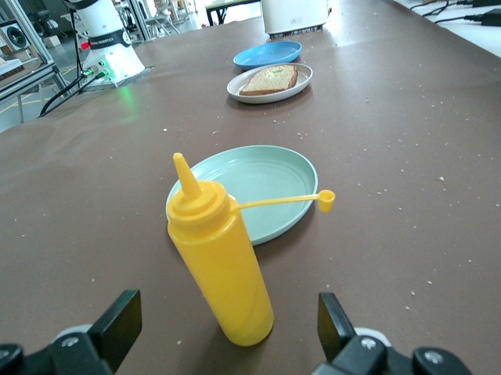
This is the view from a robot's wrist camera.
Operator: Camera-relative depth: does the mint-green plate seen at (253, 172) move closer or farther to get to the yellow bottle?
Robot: closer
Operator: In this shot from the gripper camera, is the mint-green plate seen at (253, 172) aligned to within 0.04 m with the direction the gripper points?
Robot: No.
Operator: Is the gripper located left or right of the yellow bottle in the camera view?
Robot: right
